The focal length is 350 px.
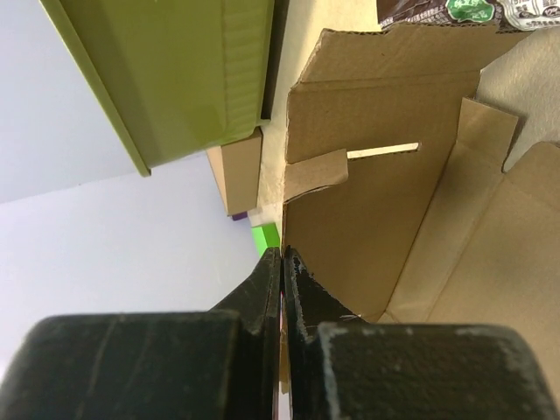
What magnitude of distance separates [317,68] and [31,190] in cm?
97.7

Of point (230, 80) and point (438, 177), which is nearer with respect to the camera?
point (438, 177)

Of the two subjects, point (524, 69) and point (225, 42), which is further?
point (225, 42)

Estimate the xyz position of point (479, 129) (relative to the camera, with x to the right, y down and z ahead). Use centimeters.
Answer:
(7.9, -3.5, 14.0)

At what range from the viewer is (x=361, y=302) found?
0.707ft

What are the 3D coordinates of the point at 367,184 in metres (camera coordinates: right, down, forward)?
(0.036, -0.014, 0.153)

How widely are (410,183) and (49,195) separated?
0.97 m

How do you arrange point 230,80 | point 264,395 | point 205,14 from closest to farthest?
point 264,395, point 205,14, point 230,80

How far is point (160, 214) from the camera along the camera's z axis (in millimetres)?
890

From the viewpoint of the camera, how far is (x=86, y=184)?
35.40 inches

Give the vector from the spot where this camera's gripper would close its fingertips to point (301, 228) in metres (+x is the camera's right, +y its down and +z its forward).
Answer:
(0.008, -0.012, 0.002)

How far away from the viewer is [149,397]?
0.03 m

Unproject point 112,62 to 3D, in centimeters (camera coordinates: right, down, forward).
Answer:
(-12.7, -11.1, 24.7)

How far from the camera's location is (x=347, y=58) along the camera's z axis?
4.07 inches

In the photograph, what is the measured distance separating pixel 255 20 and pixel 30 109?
0.59 metres

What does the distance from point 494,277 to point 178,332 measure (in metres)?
0.16

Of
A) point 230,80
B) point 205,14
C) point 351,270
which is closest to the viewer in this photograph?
point 351,270

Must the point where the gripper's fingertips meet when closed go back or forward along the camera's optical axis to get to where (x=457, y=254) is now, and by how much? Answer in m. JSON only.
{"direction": "forward", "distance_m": 0.023}

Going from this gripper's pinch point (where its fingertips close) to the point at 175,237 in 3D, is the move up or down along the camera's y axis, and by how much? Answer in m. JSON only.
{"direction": "down", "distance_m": 0.038}

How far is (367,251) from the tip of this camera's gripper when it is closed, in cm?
5.6

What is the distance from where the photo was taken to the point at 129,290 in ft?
2.64

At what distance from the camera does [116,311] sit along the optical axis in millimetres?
782

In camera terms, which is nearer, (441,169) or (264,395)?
(264,395)

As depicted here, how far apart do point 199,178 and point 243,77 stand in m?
0.65

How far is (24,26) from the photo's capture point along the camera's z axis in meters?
0.52

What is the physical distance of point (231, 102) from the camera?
35.7 centimetres

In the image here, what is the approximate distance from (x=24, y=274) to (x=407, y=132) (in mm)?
936
